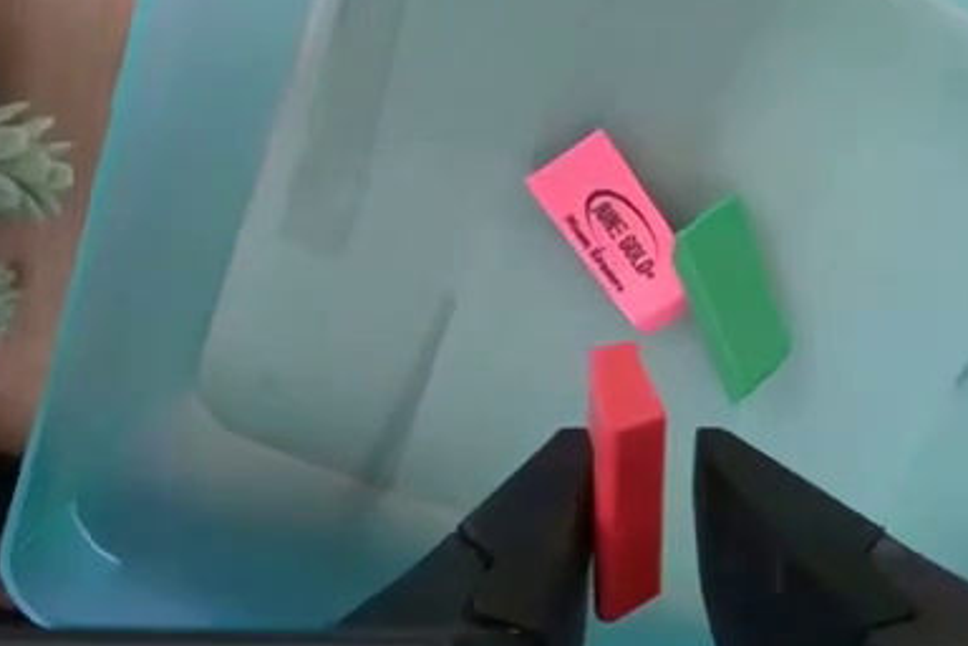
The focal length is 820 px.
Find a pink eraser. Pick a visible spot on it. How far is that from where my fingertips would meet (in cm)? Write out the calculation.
Where the fingertips would meet: at (656, 471), depth ≈ 11.0 cm
Pink eraser: at (588, 193), depth ≈ 18.6 cm
Forward = object depth - fingertip depth = 18.6 - 11.0 = 7.6 cm
Right of the fingertips ≈ -0.8 cm
Down from the fingertips ≈ -5.0 cm
Straight-line distance = sqrt(forward^2 + right^2 + down^2) = sqrt(7.6^2 + (-0.8)^2 + (-5.0)^2) = 9.1 cm
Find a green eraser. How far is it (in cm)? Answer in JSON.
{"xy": [717, 258], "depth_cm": 19.2}
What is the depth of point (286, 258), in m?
0.203
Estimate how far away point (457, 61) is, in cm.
18.5
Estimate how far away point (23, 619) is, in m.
0.233
